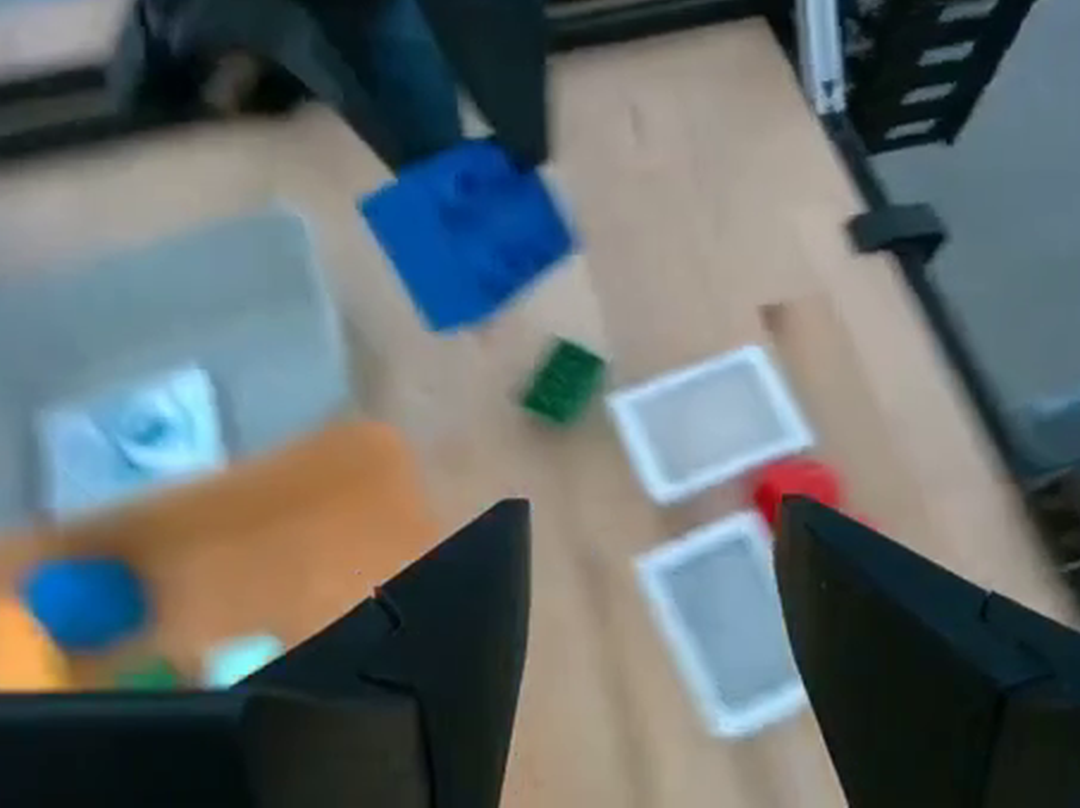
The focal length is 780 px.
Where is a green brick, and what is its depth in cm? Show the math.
Position in the image: (563, 387)
Opposite edges: (547, 419), (582, 349)
Span in the image = √((582 − 547)² + (419 − 349)²) = 78 px
Physical span ≈ 4.5 cm
Distance from the camera = focal length × physical span / span in the image = 780 × 4.5 / 78 = 45.0 cm
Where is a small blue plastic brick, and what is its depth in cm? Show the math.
Position in the image: (468, 225)
Opposite edges: (398, 270), (544, 185)
Span in the image = √((544 − 398)² + (270 − 185)²) = 169 px
Physical span ≈ 3.7 cm
Distance from the camera = focal length × physical span / span in the image = 780 × 3.7 / 169 = 17.1 cm
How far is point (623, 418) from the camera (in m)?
0.42
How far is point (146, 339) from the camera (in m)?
0.47
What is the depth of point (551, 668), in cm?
37.8
